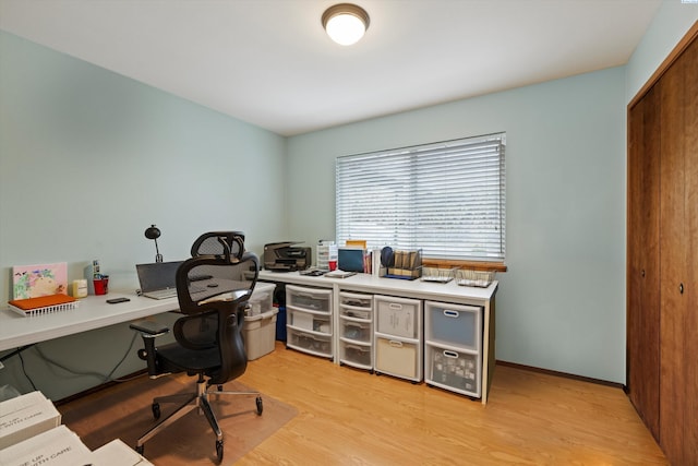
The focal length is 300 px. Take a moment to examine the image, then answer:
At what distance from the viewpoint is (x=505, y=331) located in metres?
2.64

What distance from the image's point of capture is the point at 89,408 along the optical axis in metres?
2.06

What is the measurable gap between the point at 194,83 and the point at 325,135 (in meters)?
1.52

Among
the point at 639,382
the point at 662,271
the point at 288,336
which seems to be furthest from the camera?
the point at 288,336

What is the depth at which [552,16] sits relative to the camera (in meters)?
1.71

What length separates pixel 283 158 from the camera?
3957 mm

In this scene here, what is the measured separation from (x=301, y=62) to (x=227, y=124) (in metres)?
1.39

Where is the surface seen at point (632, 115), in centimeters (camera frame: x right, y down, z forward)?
(198, -83, 211)

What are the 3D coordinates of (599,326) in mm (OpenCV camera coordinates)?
(1929, 723, 2318)

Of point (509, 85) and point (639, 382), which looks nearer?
point (639, 382)

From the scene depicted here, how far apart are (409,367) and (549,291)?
4.28ft

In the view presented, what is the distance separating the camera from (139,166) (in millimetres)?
2512

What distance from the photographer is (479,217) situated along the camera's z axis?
2.77m

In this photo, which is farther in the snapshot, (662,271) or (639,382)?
(639,382)

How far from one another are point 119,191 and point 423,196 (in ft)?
8.77

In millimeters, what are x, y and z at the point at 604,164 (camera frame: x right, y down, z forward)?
(1939, -521, 2281)

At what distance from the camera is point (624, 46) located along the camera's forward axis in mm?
1991

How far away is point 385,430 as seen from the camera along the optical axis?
1.85 metres

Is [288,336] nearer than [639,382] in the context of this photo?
No

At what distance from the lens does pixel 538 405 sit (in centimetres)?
208

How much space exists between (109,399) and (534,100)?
4.00 meters

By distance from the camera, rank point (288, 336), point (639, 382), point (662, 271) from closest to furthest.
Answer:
point (662, 271), point (639, 382), point (288, 336)

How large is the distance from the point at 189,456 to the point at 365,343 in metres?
1.42
